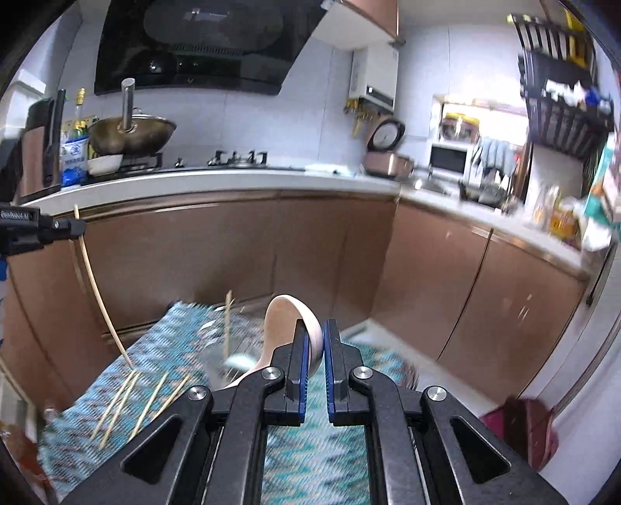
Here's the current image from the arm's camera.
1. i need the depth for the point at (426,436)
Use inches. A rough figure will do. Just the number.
2
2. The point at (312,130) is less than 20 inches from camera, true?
No
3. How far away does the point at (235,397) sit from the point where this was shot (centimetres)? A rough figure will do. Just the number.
6
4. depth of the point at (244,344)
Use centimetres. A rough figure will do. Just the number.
48
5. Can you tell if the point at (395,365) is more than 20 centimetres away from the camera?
Yes
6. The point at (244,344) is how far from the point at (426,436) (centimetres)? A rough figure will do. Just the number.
48
